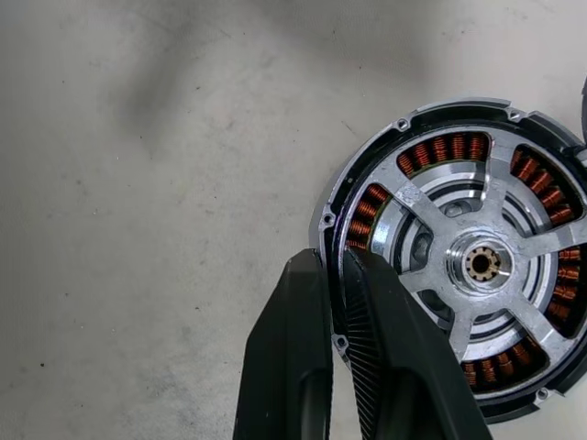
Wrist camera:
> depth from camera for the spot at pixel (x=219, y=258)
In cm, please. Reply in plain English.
From where the picture was taken, the spot at pixel (x=219, y=258) is about 11.8 centimeters away.
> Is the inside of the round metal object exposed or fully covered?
It is exposed, with the inner parts visible through gaps between the spokes.
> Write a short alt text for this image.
Black gripper fingers at the edge of a spoked metal motor part with copper coils on a pale surface.
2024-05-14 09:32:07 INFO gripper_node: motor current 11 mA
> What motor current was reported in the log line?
11 mA
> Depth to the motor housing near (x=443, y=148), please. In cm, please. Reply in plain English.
Measured from the camera, the motor housing near (x=443, y=148) is 10.1 centimeters away.
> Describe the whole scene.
A round, silver and black motor-like part with copper windings sits on a pale, scuffed surface at the right of the view. Two black gripper fingers reach in from the bottom and overlap its left edge. The left side of the surface is mostly empty, apart from small specks and soft shadows.
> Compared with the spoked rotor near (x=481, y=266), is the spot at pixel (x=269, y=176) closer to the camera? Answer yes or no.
no
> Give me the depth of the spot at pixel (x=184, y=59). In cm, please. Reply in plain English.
In this image, the depth of the spot at pixel (x=184, y=59) is roughly 11.7 centimeters.
